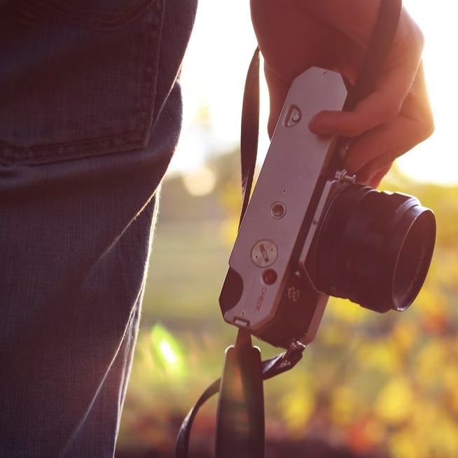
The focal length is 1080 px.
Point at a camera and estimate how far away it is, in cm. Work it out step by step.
Pixel: (320, 231)
Edges: (307, 342), (332, 71)
Size in the image = sqrt((332 - 307)**2 + (342 - 71)**2) = 272 px
Physical size ~ 14.2 cm
Distance from the camera = focal length * physical size / size in the image = 1080 * 14.2 / 272 = 56.4 cm
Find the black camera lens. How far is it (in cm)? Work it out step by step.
Pixel: (374, 247)
Edges: (354, 302), (395, 192)
Size in the image = sqrt((395 - 354)**2 + (302 - 192)**2) = 117 px
Physical size ~ 6.0 cm
Distance from the camera = focal length * physical size / size in the image = 1080 * 6.0 / 117 = 55.4 cm
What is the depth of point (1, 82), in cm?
44.5
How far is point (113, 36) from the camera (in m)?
0.459
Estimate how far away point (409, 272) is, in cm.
57.8
